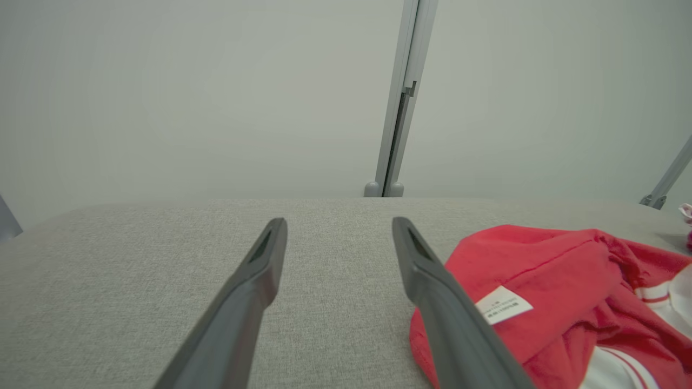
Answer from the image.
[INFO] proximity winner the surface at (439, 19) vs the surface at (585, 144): surface at (439, 19)
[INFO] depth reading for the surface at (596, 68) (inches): 25.9
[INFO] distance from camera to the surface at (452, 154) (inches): 28.9
